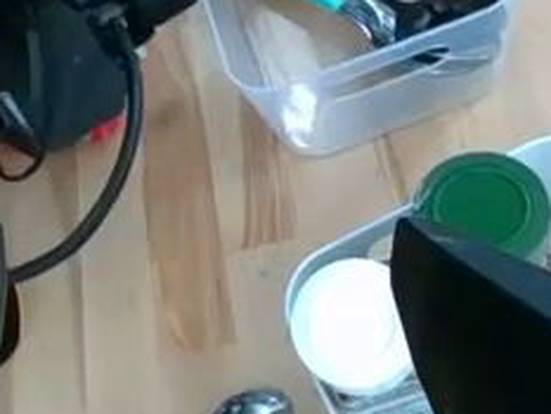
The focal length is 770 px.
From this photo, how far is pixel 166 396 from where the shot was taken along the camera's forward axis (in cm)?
40.0

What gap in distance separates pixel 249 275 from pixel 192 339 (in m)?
0.045

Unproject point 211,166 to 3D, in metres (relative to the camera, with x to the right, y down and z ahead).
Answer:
(-0.038, -0.024, 0.447)

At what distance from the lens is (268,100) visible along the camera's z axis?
38.5 centimetres

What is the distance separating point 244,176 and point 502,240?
19.3 cm

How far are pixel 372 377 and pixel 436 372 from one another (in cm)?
15.6

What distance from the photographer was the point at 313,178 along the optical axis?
42.6 centimetres

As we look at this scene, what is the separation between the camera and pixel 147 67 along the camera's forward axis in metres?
0.493

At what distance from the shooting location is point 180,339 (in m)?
0.411

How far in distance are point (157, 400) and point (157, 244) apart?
8.6cm

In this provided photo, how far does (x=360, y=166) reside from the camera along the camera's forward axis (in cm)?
42.2

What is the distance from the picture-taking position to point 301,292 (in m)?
0.281

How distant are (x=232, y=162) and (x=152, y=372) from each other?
0.125m

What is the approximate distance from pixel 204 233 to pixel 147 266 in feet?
0.123

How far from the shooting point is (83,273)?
1.452 feet

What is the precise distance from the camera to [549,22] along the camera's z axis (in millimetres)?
426

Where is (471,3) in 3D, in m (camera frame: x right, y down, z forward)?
(0.096, -0.101, 0.394)

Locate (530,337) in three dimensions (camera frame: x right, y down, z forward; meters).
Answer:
(0.026, 0.014, 0.089)
